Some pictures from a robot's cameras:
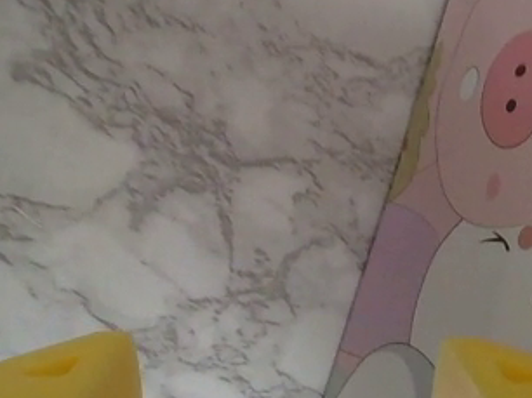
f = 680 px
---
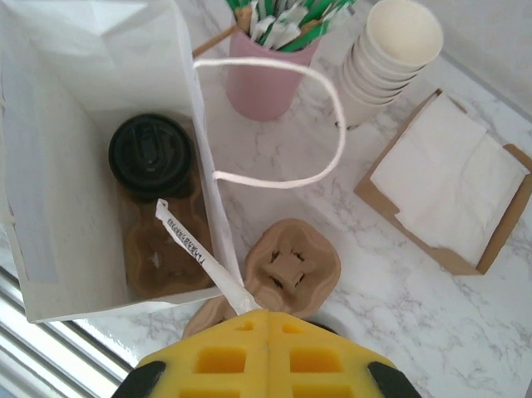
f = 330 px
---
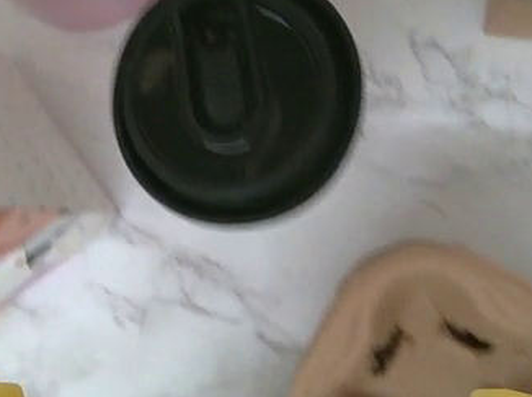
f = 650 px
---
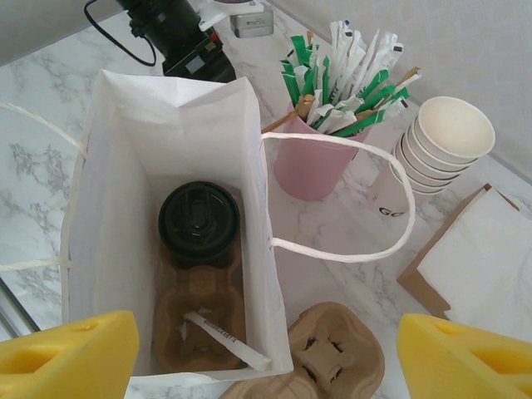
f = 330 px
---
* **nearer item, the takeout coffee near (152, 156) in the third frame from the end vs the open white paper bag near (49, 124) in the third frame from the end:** the open white paper bag
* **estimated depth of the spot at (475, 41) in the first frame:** 0.175 metres
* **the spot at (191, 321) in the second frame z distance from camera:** 0.383 metres
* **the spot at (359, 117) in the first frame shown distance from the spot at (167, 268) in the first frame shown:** 0.064 metres
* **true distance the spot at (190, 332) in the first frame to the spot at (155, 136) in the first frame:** 0.049 metres
